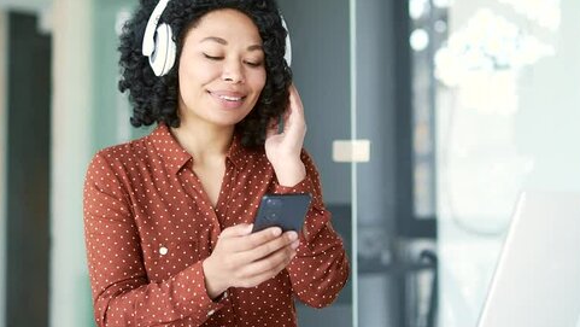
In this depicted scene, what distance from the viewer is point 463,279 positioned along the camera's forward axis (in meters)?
4.04

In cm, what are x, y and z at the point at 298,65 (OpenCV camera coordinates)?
(4, -45, 483)

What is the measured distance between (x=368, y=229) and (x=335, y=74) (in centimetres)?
75

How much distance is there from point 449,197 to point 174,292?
2432 mm

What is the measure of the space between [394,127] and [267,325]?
2.23m

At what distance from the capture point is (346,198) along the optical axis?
4545 mm

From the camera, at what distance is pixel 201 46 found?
2119mm

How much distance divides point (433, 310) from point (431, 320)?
0.13 ft

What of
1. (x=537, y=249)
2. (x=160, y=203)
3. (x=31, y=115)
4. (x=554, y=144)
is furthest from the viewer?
(x=31, y=115)

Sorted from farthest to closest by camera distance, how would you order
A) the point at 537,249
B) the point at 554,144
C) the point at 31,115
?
the point at 31,115
the point at 554,144
the point at 537,249

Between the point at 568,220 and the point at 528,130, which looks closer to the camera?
the point at 568,220

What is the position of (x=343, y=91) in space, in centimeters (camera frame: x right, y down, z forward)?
(23, -32, 464)

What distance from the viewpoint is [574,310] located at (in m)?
1.76

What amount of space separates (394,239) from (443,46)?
80cm

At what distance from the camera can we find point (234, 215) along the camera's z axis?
7.11ft

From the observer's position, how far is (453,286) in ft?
13.3

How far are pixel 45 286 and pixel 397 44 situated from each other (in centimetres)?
180

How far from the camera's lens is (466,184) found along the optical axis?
13.2ft

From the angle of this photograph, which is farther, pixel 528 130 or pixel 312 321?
pixel 312 321

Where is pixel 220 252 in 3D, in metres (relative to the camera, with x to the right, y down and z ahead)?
(-0.11, 0.14, 1.70)

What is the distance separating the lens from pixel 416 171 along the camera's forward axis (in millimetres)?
4198

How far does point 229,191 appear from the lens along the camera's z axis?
2.19m

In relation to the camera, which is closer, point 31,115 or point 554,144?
point 554,144
